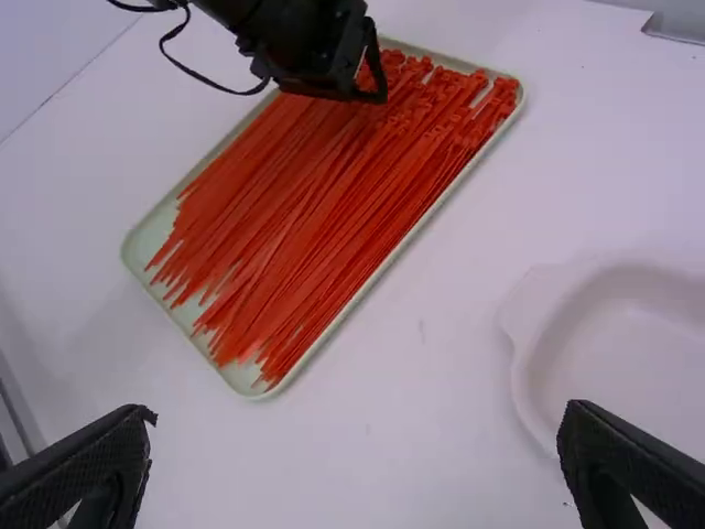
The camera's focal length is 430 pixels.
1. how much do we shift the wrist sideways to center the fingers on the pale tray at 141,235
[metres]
0.229m to the left.
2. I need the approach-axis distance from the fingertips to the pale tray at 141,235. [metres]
0.357m.
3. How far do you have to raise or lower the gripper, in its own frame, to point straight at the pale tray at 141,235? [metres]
0.094m down.
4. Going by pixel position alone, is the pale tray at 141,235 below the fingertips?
No.
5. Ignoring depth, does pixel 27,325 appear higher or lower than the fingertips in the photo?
Higher.
